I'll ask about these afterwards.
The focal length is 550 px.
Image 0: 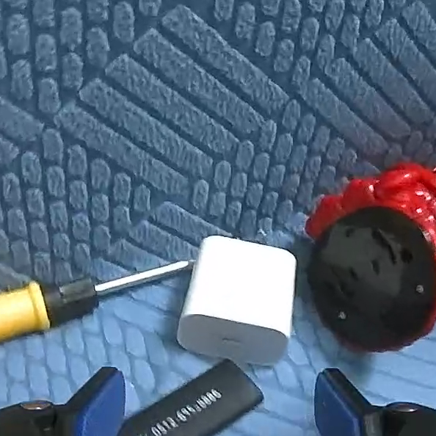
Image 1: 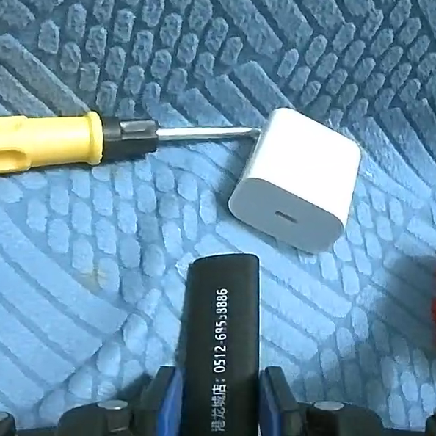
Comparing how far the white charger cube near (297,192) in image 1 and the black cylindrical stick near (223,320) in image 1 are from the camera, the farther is the white charger cube.
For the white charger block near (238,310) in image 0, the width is 1.6 in.
